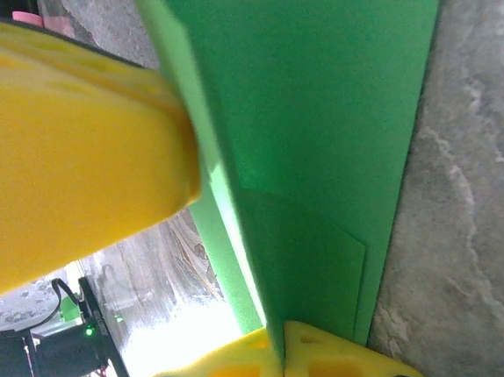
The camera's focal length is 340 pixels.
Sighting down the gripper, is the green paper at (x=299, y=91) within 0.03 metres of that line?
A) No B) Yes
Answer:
A) No
